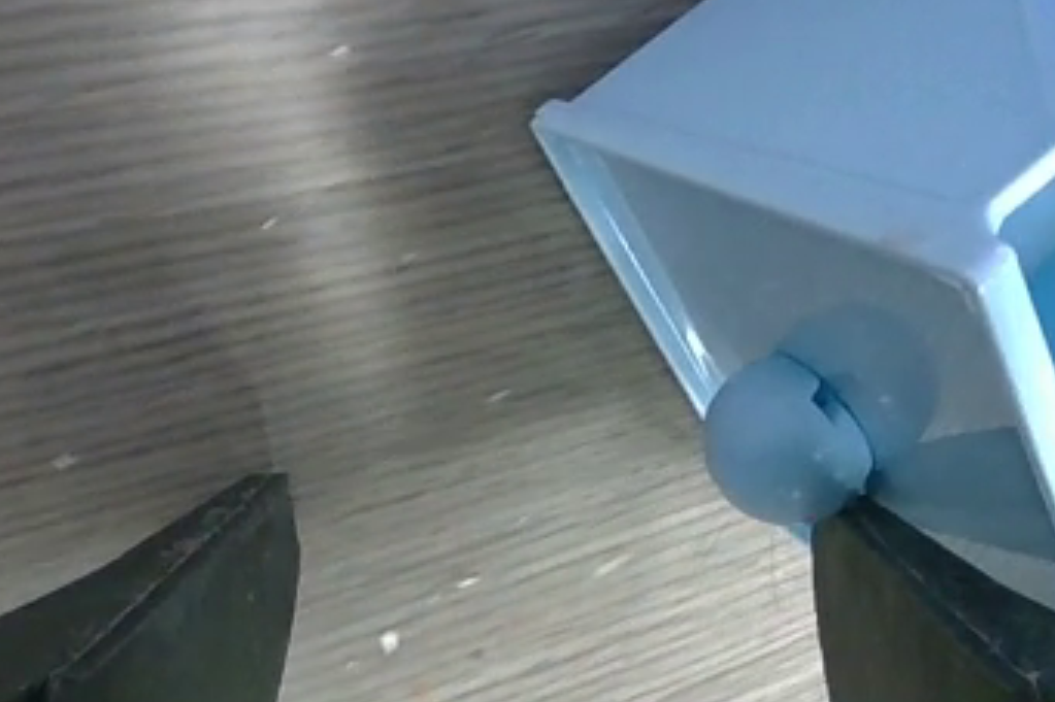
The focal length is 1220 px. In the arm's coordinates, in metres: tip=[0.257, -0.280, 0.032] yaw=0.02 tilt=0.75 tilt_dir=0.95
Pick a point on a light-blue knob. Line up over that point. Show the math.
Light-blue knob: pixel (787, 443)
Going straight down, the gripper lands at: (490, 461)
Offset right in the image: about 0.015 m
Offset up in the image: about 0.015 m
Image right, in the arm's axes = (cos(yaw), sin(yaw)) = (cos(0.02), sin(0.02)) = (1.000, 0.020)
Image up, in the arm's axes = (-sin(yaw), cos(yaw)) = (-0.020, 1.000)
Move = offset right * image right + offset up * image up = 0.015 * (1.000, 0.020) + 0.015 * (-0.020, 1.000) = (0.015, 0.015) m
Goal = tip + move = (0.257, -0.280) + (0.015, 0.015) = (0.272, -0.265) m
Length of the move = sqrt(0.015^2 + 0.015^2) = 0.021 m
Already lined up (within 0.02 m)? 0.021 >= 0.02, so no
